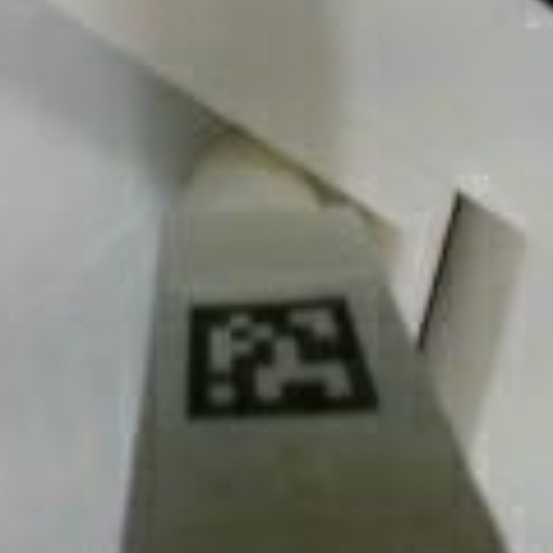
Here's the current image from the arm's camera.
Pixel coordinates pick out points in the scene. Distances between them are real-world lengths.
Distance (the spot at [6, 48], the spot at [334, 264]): 81 mm.
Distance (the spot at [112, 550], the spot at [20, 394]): 28 mm.
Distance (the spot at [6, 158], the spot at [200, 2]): 52 mm.
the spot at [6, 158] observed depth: 145 mm.
